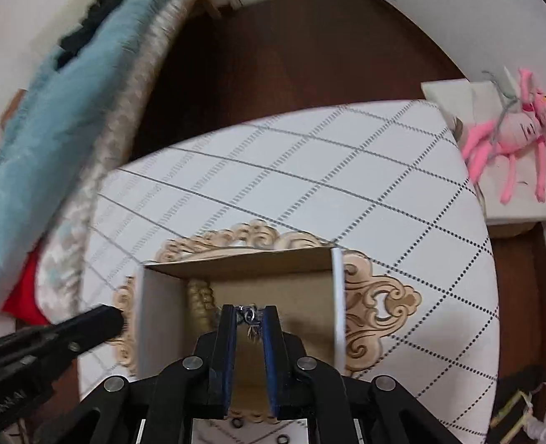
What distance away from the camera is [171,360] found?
0.222 m

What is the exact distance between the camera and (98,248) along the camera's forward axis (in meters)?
0.342

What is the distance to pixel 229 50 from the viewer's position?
1.211 metres

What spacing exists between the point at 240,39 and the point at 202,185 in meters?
1.394

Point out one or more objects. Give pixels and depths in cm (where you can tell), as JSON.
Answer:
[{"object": "cardboard box", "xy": [159, 318], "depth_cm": 22.0}, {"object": "rings", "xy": [282, 440]}]

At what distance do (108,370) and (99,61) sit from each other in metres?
0.671

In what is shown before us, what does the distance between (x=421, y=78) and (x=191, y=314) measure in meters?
1.152

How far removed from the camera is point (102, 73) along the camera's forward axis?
16.92 inches

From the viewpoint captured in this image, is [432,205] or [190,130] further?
[190,130]

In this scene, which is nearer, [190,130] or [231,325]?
[231,325]

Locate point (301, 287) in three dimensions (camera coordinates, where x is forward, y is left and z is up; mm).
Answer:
(234, -27, -61)

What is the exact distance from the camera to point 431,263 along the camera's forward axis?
20.8cm

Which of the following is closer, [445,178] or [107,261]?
[445,178]

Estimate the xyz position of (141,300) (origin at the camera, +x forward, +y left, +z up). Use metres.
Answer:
(0.204, 0.119, -0.070)

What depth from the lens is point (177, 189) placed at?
32.7 cm

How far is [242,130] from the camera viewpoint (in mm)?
329

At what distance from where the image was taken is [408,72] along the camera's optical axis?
0.840m

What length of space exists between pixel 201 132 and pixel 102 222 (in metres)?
0.750
